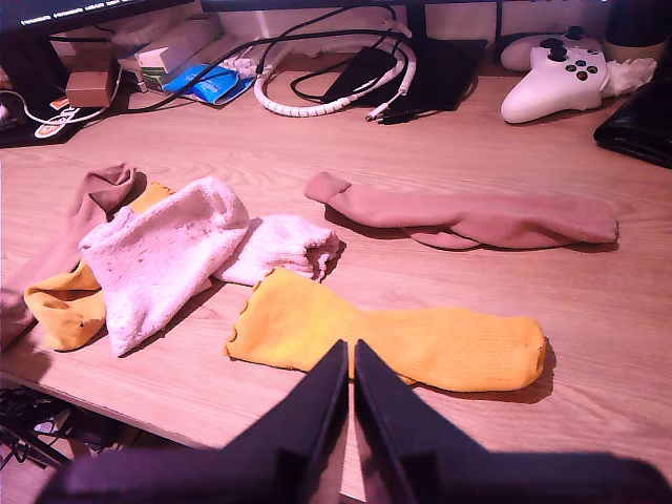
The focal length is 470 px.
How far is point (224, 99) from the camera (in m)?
0.688
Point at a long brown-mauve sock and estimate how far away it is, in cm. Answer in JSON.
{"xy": [473, 215], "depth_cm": 39.5}
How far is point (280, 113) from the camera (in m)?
0.628
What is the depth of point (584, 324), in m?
0.332
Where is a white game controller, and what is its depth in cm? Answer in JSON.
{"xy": [551, 79], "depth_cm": 48.9}
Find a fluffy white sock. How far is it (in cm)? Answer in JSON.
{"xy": [159, 253], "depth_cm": 41.0}
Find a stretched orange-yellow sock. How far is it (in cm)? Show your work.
Position in the image: (389, 336)
Endpoints: (242, 310), (542, 368)
Apparent size = √((542 − 242)² + (368 − 310)²) = 306 px
True size ≈ 21.5 cm
Depth = focal length × true size / apparent size = 470 × 21.5 / 306 = 33.0 cm
